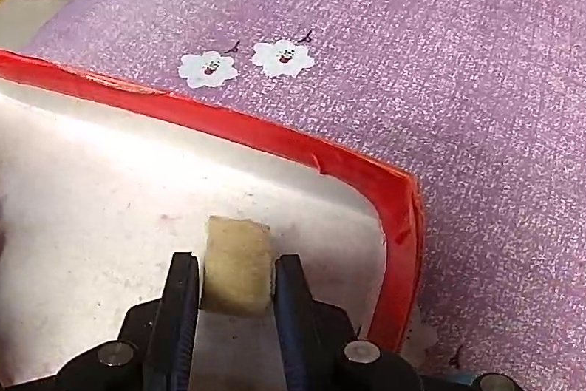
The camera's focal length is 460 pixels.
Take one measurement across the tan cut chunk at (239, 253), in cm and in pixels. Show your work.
True size ≈ 2.7 cm
Edge pixels: (235, 315), (242, 219)
Size in the image = √((242 − 235)² + (315 − 219)²) = 96 px
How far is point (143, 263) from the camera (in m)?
0.142
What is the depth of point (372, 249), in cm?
13.6
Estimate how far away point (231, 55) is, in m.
0.200
